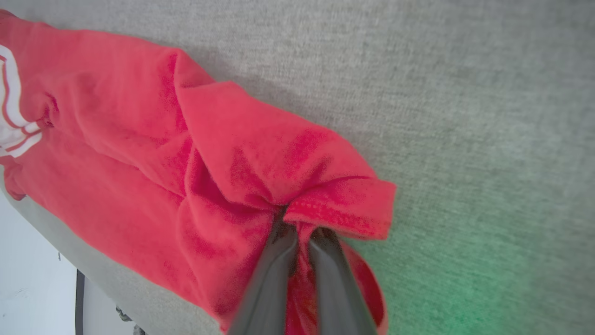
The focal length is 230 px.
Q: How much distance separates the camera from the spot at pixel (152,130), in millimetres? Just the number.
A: 124
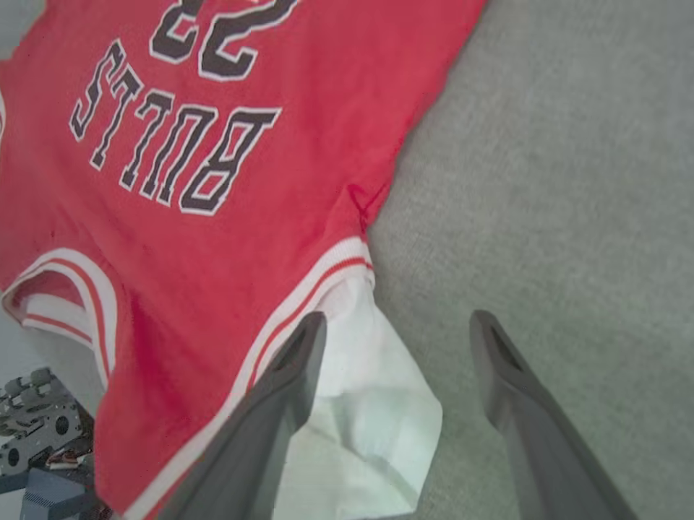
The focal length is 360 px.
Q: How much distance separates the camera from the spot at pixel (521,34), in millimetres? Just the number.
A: 156
